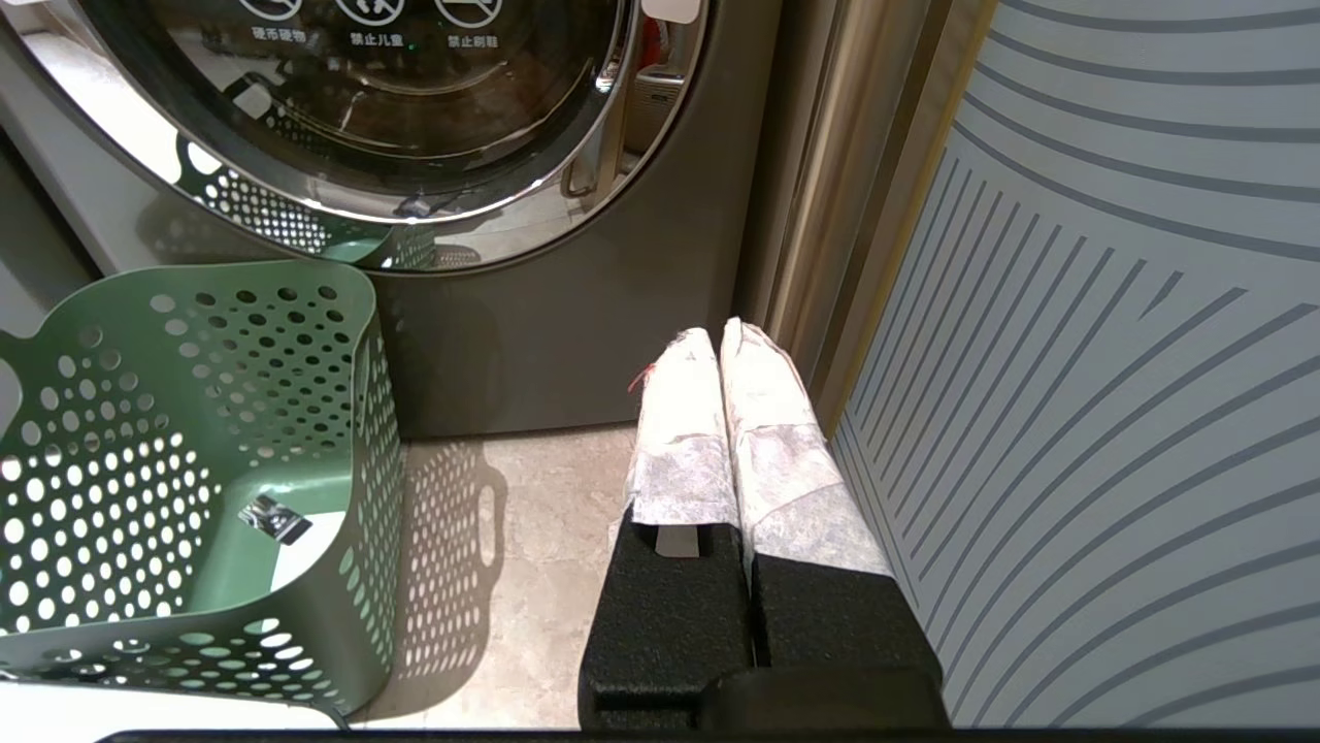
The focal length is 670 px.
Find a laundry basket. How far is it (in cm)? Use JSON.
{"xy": [205, 412], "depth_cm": 74.2}
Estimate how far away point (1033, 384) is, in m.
0.23
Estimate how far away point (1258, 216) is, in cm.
15.3
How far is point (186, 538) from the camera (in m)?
0.72
